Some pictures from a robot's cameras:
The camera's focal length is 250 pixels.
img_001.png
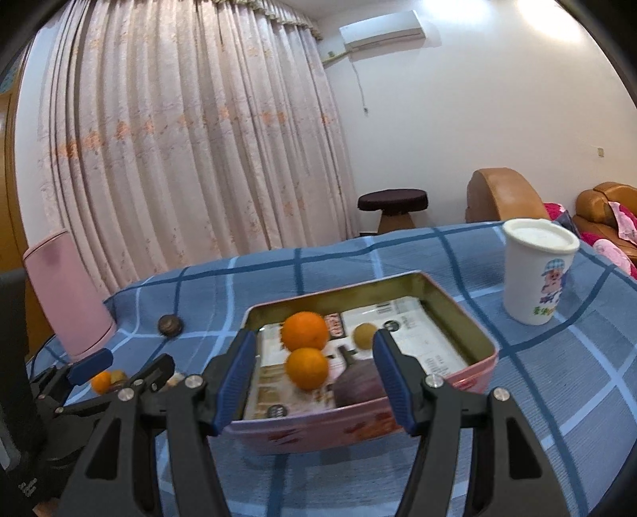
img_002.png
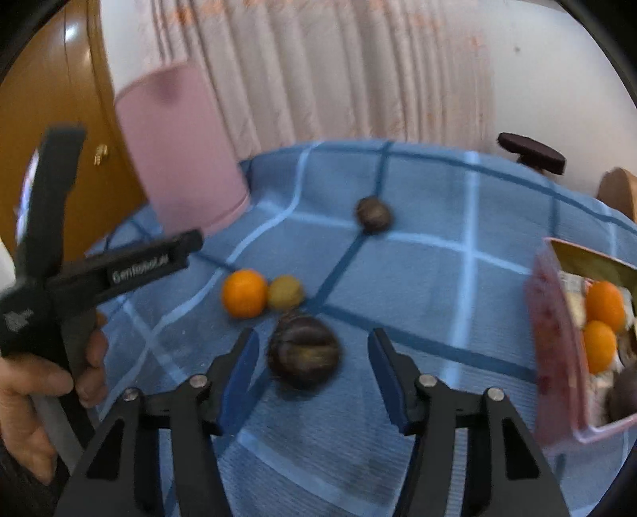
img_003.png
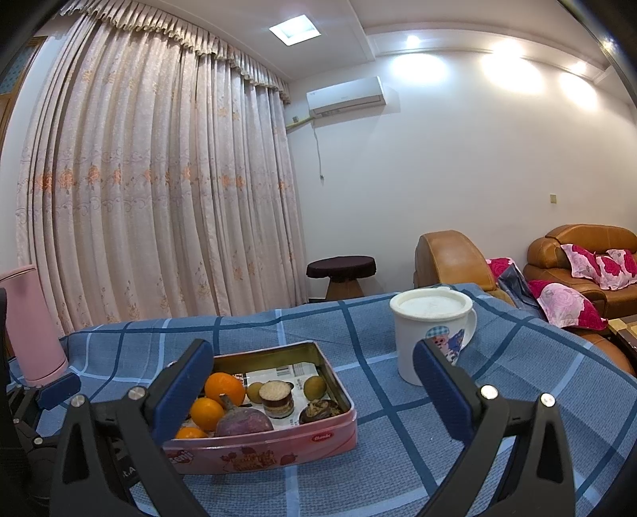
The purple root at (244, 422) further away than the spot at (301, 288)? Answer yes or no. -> No.
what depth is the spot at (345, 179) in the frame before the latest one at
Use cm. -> 26.6
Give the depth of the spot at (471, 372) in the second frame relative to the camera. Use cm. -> 11.4
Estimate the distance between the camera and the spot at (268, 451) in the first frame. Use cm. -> 13.8
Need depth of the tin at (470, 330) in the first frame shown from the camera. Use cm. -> 16.7
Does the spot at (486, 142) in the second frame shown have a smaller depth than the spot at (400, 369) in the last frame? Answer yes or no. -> No.
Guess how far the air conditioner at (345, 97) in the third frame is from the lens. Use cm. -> 199.9
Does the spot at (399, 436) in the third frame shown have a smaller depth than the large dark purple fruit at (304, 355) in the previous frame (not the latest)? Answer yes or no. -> No.
